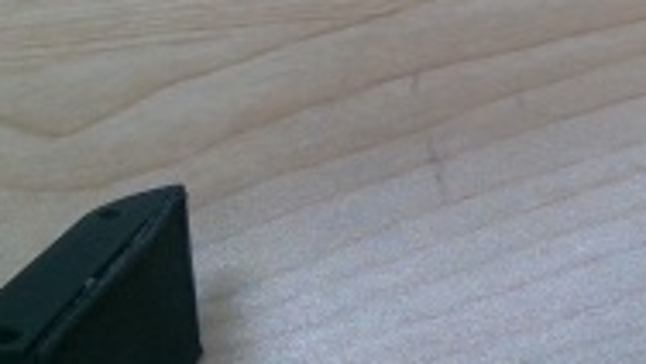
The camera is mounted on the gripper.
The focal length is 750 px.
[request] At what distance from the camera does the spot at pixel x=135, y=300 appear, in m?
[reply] 0.079 m
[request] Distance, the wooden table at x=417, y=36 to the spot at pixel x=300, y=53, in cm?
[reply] 2.0 cm
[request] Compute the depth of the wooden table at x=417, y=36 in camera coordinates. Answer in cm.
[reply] 12.6 cm
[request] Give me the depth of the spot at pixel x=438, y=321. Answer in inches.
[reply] 4.0 in
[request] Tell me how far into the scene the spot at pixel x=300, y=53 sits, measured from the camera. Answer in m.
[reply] 0.127 m
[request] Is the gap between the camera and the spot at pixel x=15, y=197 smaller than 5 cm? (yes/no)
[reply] no
